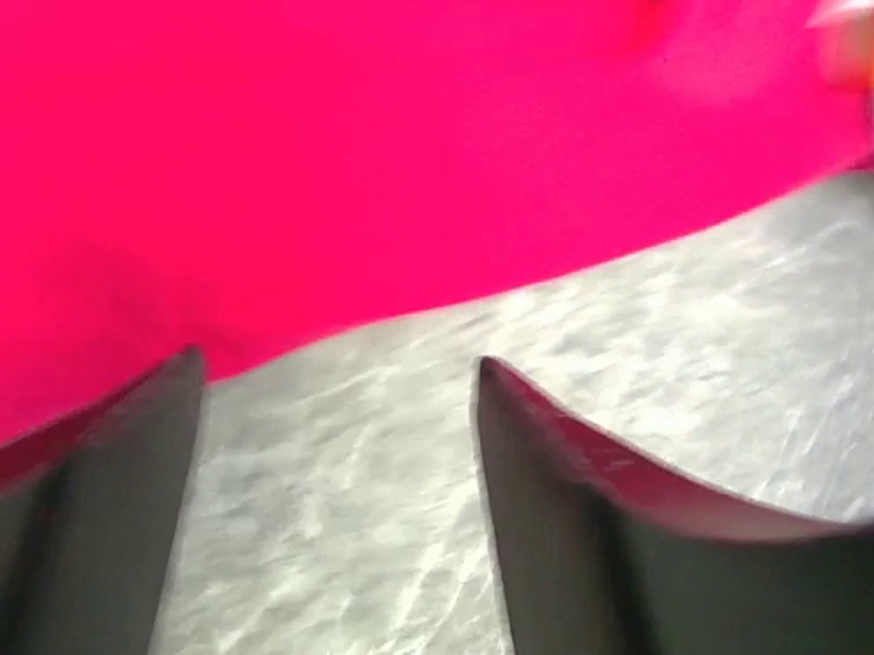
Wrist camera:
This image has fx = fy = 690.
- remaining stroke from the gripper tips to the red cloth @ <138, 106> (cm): 9
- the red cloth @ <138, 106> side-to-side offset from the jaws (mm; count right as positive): -64
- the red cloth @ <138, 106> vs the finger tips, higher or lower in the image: higher
